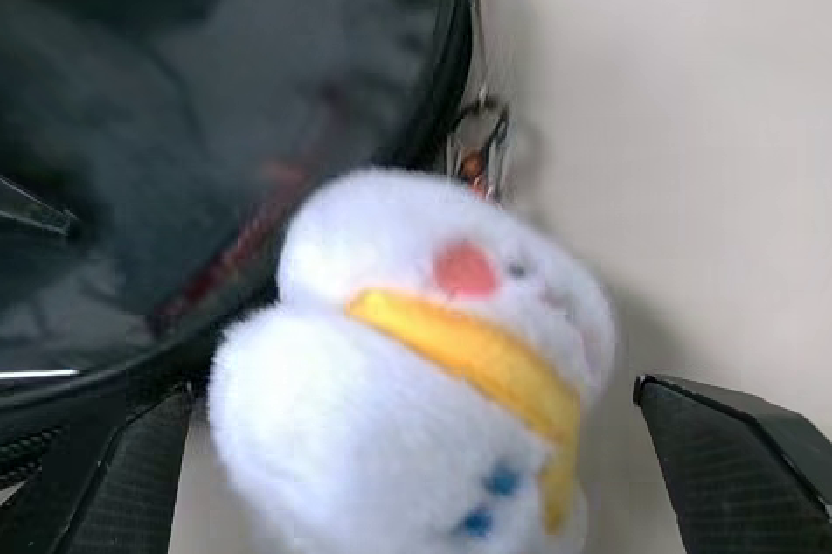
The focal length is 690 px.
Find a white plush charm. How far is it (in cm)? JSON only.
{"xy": [402, 395], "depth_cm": 7.8}
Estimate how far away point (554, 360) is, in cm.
8.8
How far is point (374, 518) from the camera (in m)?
0.075
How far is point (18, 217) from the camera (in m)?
0.121
